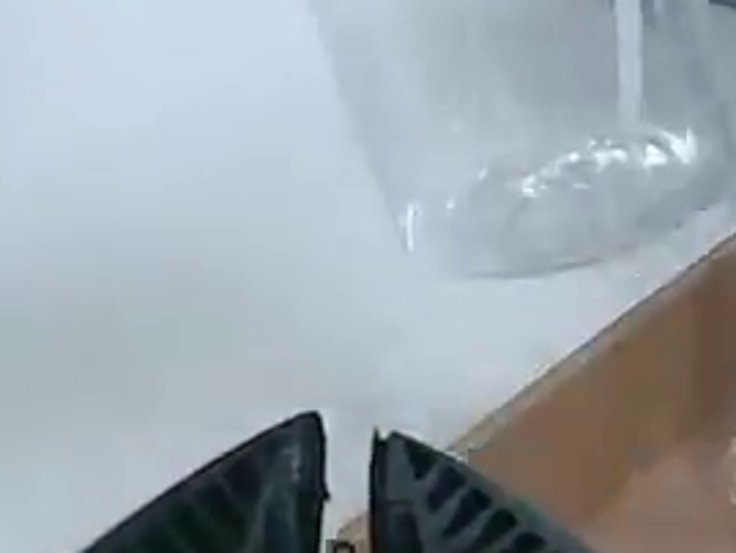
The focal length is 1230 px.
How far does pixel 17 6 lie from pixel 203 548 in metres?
0.495

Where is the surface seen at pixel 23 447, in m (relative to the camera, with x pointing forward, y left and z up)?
(0.319, 0.088, -0.044)

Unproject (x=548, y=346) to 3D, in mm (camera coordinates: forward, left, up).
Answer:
(355, -52, -20)

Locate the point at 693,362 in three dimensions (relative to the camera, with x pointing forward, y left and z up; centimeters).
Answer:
(30.5, -8.1, -2.1)

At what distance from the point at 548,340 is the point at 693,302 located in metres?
0.069

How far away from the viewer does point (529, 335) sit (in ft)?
1.176

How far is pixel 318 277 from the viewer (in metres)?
0.382

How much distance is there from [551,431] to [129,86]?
11.20 inches

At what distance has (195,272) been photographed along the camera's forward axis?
1.263 feet

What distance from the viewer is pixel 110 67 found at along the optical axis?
51.3 cm

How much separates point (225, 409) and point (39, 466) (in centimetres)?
5.0

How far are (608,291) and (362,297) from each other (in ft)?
0.250

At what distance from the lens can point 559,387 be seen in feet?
0.881

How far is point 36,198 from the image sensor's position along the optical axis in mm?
422

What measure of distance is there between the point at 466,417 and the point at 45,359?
0.119 metres

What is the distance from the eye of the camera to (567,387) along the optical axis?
27.1 centimetres

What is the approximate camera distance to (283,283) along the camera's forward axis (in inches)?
15.00

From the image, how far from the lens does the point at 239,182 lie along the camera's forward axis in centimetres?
43.2
